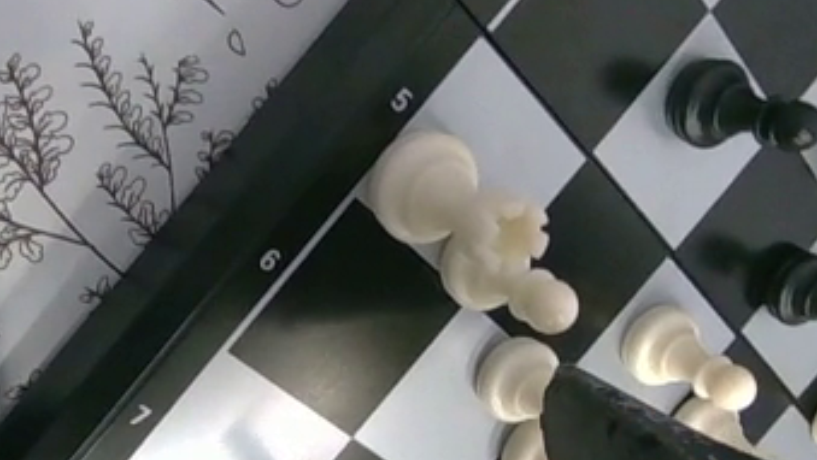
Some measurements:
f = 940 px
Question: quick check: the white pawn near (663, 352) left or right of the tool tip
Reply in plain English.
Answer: Relative to the gripper, the white pawn near (663, 352) is on the right.

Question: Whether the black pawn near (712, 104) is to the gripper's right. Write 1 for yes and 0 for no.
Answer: 1

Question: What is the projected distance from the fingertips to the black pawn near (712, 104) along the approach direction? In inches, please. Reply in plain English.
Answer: The forward offset of the black pawn near (712, 104) from the gripper's fingertips along the gripper's pointing direction is 1.7 in.

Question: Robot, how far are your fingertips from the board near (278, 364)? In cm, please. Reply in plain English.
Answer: From the fingertips, the distance to the board near (278, 364) comes to 0.5 cm.

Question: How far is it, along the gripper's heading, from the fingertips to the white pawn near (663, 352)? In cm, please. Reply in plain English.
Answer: Measured along the approach axis, the fingertips are short of the white pawn near (663, 352) by 2.1 cm.

